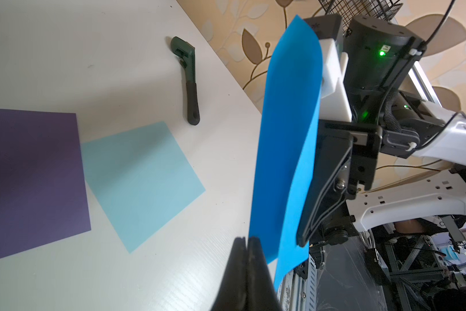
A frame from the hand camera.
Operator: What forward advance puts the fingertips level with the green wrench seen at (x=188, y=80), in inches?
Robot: Approximately 15.3 in.
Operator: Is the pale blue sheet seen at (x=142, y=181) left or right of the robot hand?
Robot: Left.
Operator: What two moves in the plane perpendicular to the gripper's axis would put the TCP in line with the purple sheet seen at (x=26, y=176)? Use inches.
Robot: Left 9.2 in; down 1.5 in.
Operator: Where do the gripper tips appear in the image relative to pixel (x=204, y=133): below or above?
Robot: Below.
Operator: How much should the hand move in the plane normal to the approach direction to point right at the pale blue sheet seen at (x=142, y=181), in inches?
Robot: Left 6.1 in; down 3.7 in.
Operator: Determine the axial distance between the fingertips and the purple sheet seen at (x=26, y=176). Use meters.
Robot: Approximately 0.102 m.
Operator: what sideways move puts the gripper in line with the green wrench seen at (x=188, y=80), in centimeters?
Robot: Left 13.4 cm.
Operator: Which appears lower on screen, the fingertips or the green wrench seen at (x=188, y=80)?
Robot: The fingertips.
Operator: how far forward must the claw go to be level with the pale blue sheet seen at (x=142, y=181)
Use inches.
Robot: Approximately 6.5 in.
